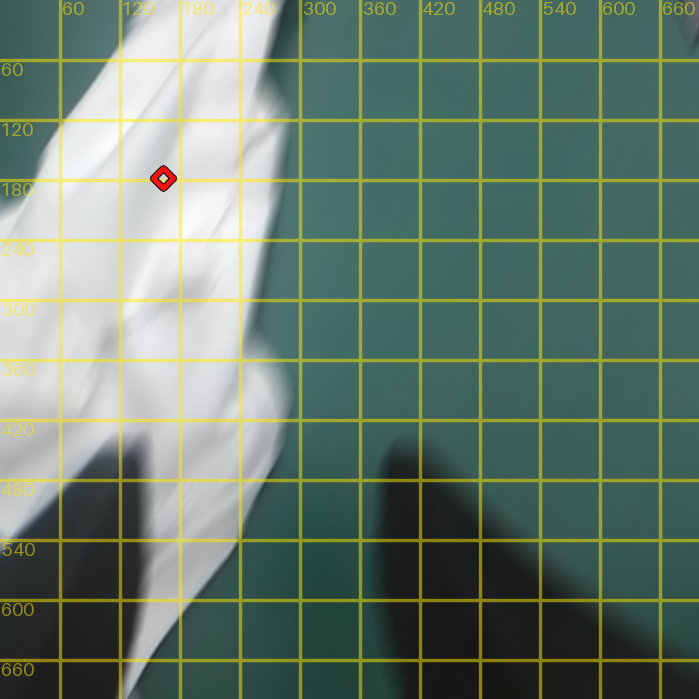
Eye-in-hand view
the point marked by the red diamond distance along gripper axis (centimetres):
27.1
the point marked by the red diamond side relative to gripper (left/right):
left
